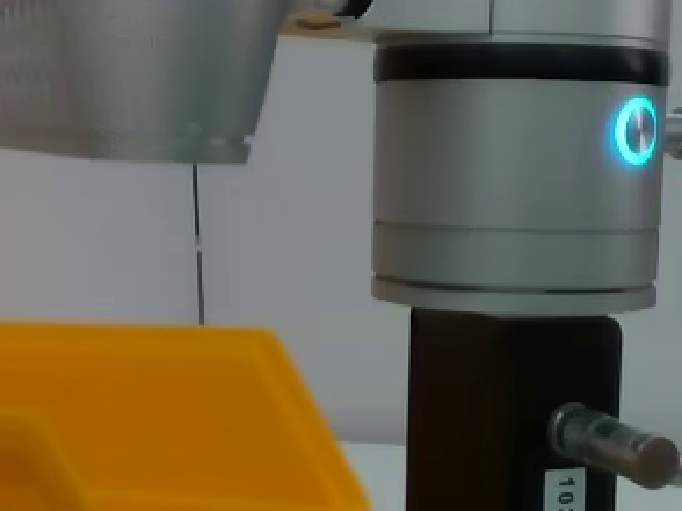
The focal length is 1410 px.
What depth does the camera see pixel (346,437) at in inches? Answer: 33.8 in
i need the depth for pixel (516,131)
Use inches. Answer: 10.1 in
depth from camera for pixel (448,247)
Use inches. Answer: 10.3 in
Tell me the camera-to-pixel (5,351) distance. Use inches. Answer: 20.5 in
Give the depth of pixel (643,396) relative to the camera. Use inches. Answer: 31.2 in
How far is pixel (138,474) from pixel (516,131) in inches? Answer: 11.3 in
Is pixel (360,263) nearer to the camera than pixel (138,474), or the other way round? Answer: Pixel (138,474)
